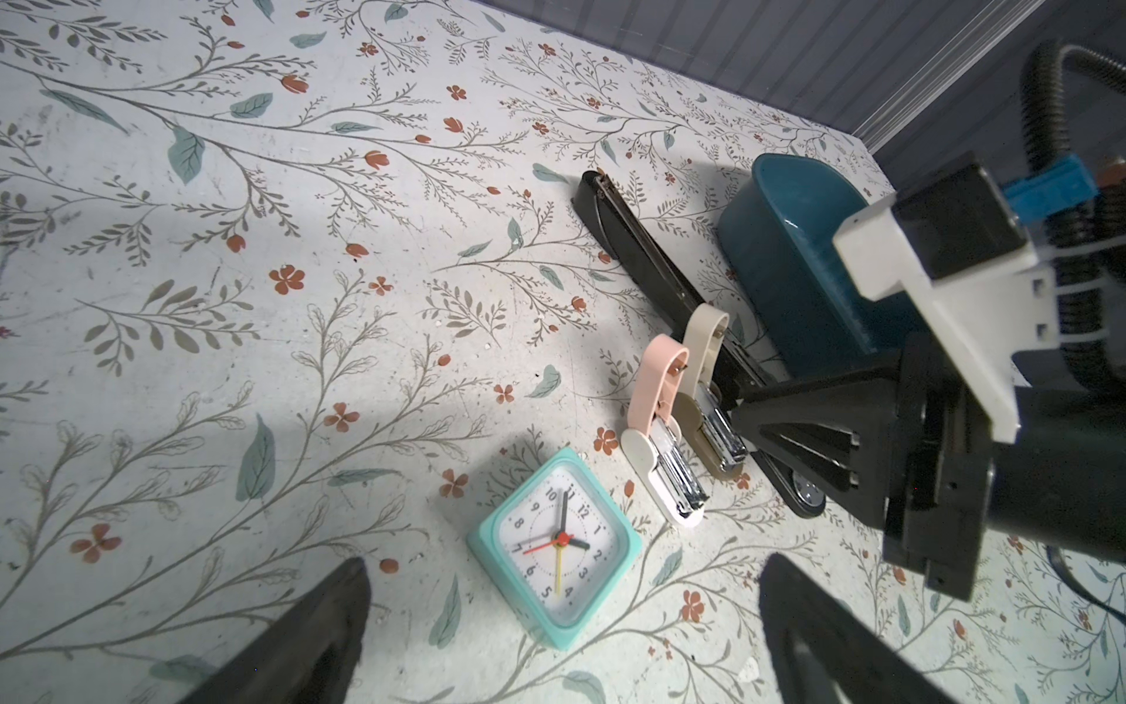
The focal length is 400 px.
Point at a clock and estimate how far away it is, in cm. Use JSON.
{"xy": [557, 544], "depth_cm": 18.2}
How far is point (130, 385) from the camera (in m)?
0.17
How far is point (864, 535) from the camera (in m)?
0.29
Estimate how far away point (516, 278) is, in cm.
27.2
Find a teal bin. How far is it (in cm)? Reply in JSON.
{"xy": [787, 250], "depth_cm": 30.9}
